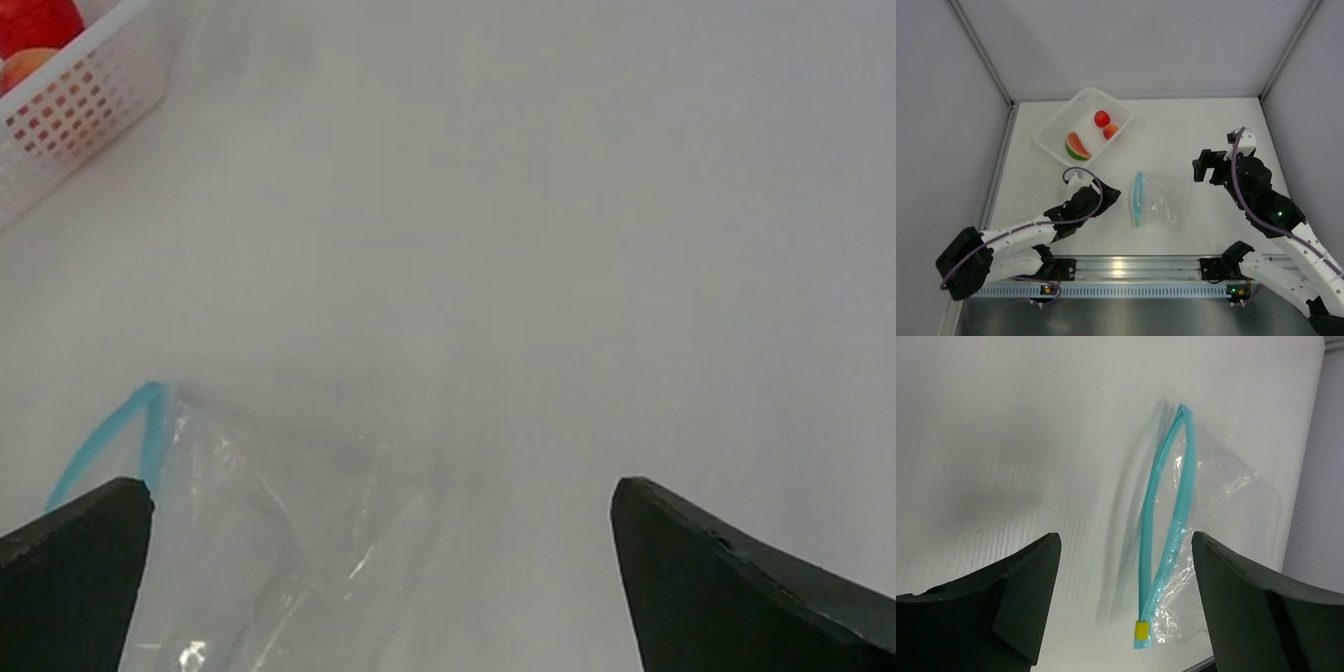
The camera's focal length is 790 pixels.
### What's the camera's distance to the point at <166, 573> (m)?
I'd say 0.407 m.

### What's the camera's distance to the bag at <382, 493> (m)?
I'd say 0.416 m.

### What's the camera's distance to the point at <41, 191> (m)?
I'd say 0.508 m.

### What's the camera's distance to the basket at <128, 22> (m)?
I'd say 0.447 m.

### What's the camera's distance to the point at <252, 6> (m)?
I'd say 0.576 m.

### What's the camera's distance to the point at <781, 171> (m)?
I'd say 0.481 m.

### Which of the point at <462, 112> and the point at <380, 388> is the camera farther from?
The point at <462, 112> is further.

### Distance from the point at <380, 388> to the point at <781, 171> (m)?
About 0.270 m.

